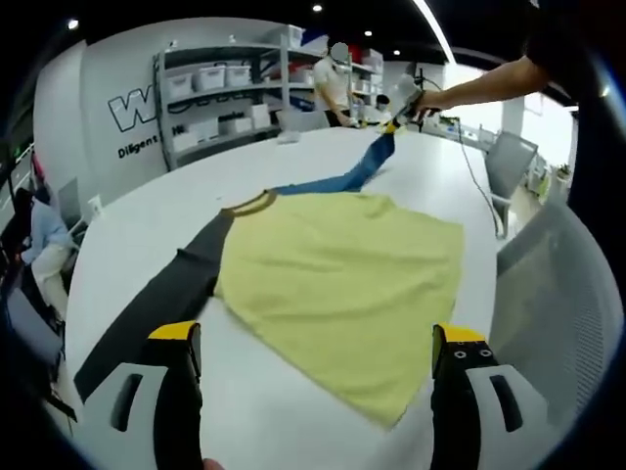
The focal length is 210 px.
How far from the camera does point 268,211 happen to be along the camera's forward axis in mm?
400

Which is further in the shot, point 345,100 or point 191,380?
point 345,100

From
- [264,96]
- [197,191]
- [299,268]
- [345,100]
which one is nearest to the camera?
[299,268]

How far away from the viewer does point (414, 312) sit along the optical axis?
20.7 cm

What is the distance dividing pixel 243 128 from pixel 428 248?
95.58 inches

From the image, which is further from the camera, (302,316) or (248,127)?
(248,127)

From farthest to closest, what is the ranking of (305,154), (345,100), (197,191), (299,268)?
1. (345,100)
2. (305,154)
3. (197,191)
4. (299,268)

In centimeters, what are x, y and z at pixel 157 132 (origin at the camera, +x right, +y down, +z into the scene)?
(-184.6, -118.0, 165.9)

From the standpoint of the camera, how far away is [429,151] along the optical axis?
931 mm

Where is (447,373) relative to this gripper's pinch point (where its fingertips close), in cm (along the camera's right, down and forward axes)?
(5.5, 0.5, -6.7)

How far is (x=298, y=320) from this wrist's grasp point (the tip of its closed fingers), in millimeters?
94

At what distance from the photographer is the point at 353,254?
0.960ft

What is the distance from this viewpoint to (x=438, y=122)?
287.8 centimetres

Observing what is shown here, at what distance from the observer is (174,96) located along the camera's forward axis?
50.78 inches

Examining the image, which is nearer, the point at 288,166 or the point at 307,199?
the point at 307,199

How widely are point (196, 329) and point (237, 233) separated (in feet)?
0.86

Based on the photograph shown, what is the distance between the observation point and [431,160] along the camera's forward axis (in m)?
0.77

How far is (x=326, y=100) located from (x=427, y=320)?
182.5 centimetres

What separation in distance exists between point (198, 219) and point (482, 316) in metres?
0.53

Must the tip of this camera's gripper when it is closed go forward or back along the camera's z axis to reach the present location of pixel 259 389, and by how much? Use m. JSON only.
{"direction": "forward", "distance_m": 0.021}

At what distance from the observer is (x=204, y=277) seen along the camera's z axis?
245mm

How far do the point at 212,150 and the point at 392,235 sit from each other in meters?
2.62

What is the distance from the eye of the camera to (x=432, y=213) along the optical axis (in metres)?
0.39

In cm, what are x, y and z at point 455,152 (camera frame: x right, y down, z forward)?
(84.9, -50.6, 99.9)

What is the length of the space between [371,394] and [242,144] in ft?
9.71

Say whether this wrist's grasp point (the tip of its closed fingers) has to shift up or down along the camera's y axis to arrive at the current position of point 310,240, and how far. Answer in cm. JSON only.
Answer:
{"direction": "up", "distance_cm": 4.2}

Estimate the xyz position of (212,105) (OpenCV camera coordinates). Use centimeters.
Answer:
(-134.4, -166.2, 204.7)
